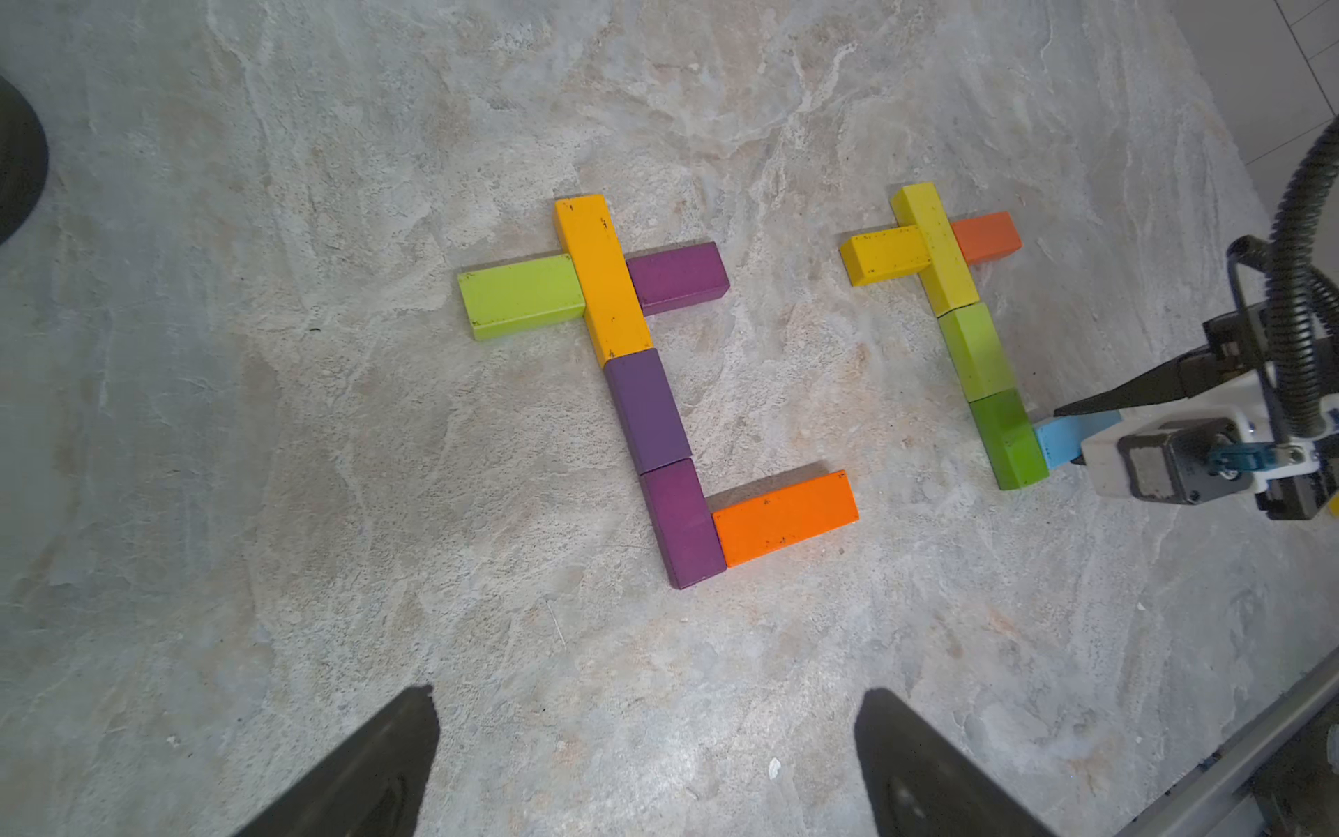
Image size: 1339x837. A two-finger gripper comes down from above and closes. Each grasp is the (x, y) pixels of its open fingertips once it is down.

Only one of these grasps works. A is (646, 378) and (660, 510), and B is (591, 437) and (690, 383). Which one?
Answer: B

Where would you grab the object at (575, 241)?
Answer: [[598, 430], [681, 382]]

